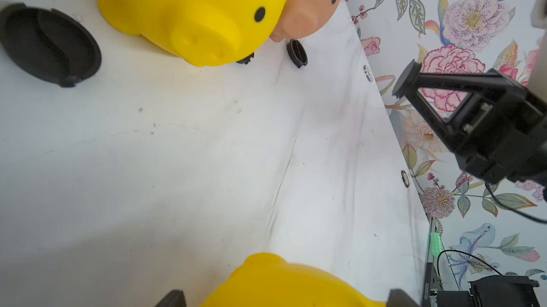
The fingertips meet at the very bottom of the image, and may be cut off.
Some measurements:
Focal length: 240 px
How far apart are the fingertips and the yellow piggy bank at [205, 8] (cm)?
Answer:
about 12.7 centimeters
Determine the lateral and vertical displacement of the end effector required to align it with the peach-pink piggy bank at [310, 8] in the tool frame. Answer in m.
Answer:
right by 0.021 meters and up by 0.111 meters
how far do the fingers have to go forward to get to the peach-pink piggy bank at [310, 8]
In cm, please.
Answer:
about 18.9 centimeters
